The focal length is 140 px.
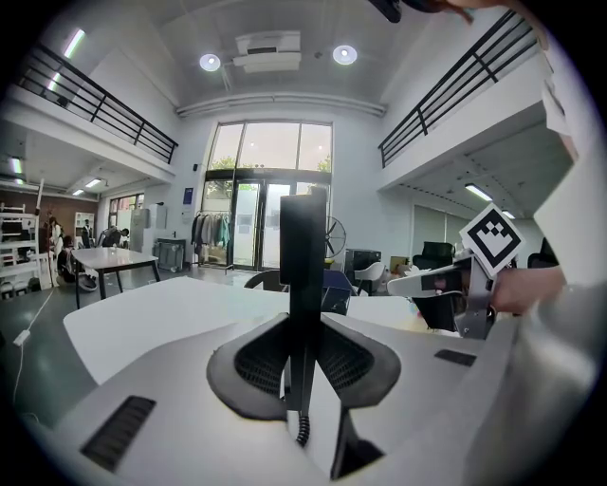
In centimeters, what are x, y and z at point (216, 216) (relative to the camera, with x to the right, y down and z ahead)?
(-189.0, -59.7, 300.6)

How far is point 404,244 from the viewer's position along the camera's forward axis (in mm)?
3306

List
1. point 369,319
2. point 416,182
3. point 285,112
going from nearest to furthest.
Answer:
1. point 369,319
2. point 416,182
3. point 285,112

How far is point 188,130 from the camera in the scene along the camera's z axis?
3.053 m

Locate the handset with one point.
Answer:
(304, 237)

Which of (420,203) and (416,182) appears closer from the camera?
(416,182)

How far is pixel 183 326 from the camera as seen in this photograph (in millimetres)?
287

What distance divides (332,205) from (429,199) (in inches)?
119.58

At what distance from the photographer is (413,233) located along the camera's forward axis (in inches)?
128.85

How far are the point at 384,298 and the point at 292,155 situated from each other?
13.036ft

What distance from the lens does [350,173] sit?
3278 millimetres

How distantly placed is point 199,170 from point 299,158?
2.692 m

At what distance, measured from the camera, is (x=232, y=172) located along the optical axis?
11.105 ft

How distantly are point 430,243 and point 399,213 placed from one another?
2.781 metres

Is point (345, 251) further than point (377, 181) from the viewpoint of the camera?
No

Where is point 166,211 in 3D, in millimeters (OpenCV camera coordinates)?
(-3663, -876, 3074)

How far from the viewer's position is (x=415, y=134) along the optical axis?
1.899 meters

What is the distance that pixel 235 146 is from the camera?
11.305 ft
